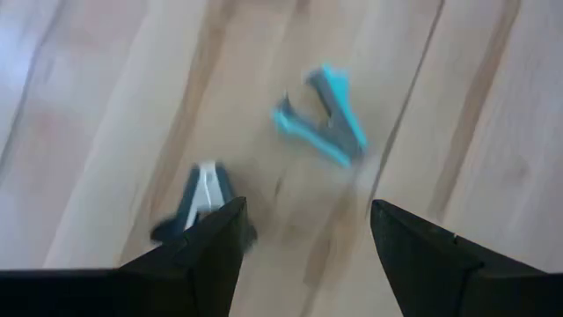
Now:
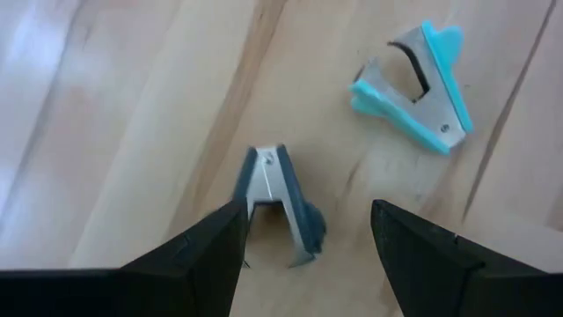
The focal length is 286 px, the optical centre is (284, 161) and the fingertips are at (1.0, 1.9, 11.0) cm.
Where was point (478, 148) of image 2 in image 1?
[376, 160]
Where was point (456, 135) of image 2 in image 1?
[356, 151]
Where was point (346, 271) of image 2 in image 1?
[277, 261]
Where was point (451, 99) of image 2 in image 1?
[349, 125]
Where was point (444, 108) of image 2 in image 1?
[345, 131]
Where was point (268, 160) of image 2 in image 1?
[209, 175]
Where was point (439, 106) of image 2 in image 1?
[341, 129]
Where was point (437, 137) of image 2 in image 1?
[341, 153]
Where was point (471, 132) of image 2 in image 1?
[366, 149]
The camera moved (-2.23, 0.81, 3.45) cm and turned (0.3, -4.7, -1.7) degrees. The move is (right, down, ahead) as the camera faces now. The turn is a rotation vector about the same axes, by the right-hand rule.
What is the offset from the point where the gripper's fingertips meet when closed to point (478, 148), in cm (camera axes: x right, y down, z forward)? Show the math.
Same point in image 1: (376, 160)
Lens distortion: small
Corrected for the turn = (376, 160) rotated by (-0.3, 4.7, 1.7) degrees = (403, 165)
Shift in x = 403 - 478 = -75 px
Pixels from centre = 403 - 284 = 119 px
Depth = (focal length * move right - pixels from centre * move ahead) / shift = (286 * (-2.23) - 119 * 3.45) / (-75) = (-637.78 - 410.55) / (-75) = -1048.33 / (-75) = 14.0 cm
Right of the camera ≈ 9.7 cm
Down from the camera ≈ -0.7 cm
From the fingertips = (right, down, depth) - fingertips = (9.7, -0.7, 14.0) - (1.0, 1.9, 11.0) = (8.7, -2.6, 3.0) cm
Would the fingertips close on that exact spot? no
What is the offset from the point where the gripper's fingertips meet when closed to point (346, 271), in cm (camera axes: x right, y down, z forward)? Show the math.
Same point in image 1: (277, 261)
Lens distortion: small
Corrected for the turn = (277, 261) rotated by (-0.3, 4.7, 1.7) degrees = (297, 263)
Shift in x = 297 - 346 = -49 px
Pixels from centre = 297 - 284 = 13 px
Depth = (focal length * move right - pixels from centre * move ahead) / shift = (286 * (-2.23) - 13 * 3.45) / (-49) = (-637.78 - 44.85) / (-49) = -682.63 / (-49) = 13.9 cm
Right of the camera = (x - centre x) * depth / focal length = (346 - 284) * 13.9 / 286 = 3.0 cm
Down from the camera = (y - centre y) * depth / focal length = (271 - 161) * 13.9 / 286 = 5.3 cm
From the fingertips = (right, down, depth) - fingertips = (3.0, 5.3, 13.9) - (1.0, 1.9, 11.0) = (2.0, 3.4, 2.9) cm
Would the fingertips close on that exact spot? no
